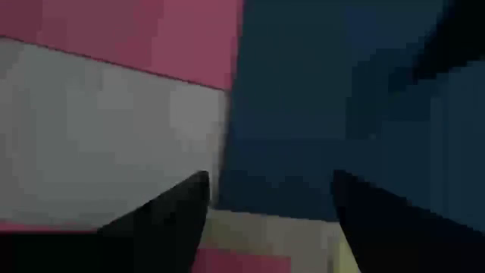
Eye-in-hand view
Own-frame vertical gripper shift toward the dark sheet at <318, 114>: Up
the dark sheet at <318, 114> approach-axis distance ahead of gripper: 1.7 inches
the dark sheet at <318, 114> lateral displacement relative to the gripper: Right 1.3 inches
